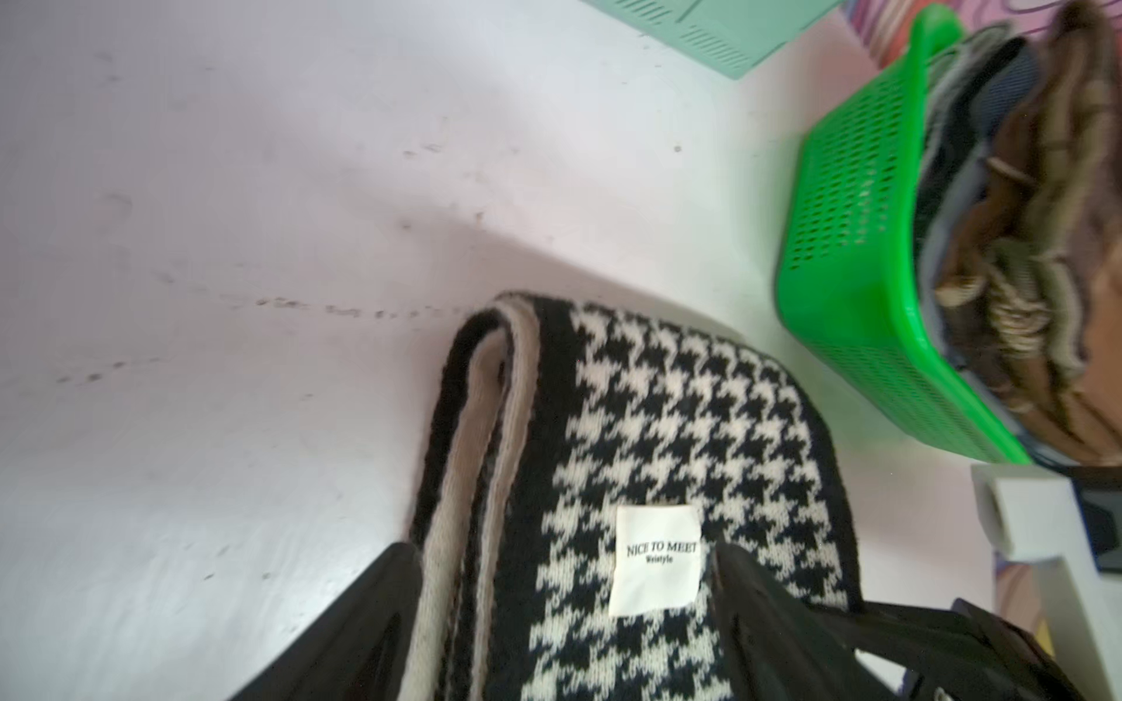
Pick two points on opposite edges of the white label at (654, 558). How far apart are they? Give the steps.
Real size ≈ 5.1 cm
Edges: (654, 506), (655, 610)
Apparent size = √((655 − 654)² + (610 − 506)²) = 104 px
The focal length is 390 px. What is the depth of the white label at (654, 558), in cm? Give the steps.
Distance = focal length × real size ÷ apparent size = 390 × 5.1 ÷ 104 = 19.1 cm
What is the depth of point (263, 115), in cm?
15.1
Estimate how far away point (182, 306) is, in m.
0.14
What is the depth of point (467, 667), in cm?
13.9
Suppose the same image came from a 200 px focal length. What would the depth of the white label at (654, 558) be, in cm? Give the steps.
Distance = focal length × real size ÷ apparent size = 200 × 5.1 ÷ 104 = 9.8 cm
